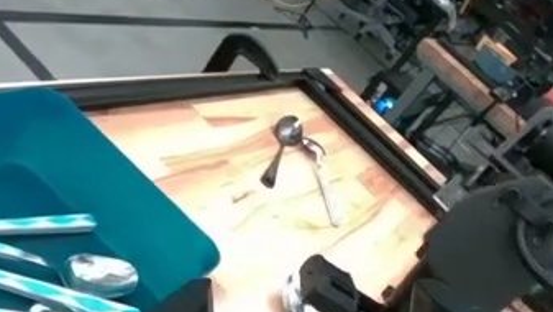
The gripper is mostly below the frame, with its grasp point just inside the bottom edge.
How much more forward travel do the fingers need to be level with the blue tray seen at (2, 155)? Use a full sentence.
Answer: The forward offset of the blue tray seen at (2, 155) from the gripper's fingertips along the gripper's axis is 0.288 m.
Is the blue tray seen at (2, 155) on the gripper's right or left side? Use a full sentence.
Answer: To line up with the blue tray seen at (2, 155), the gripper must shift left.
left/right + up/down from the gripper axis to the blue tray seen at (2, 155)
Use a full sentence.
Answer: In the gripper's frame, pointing the fingers straight at the blue tray seen at (2, 155) calls for a shift of 0.207 m left and 0.040 m down.
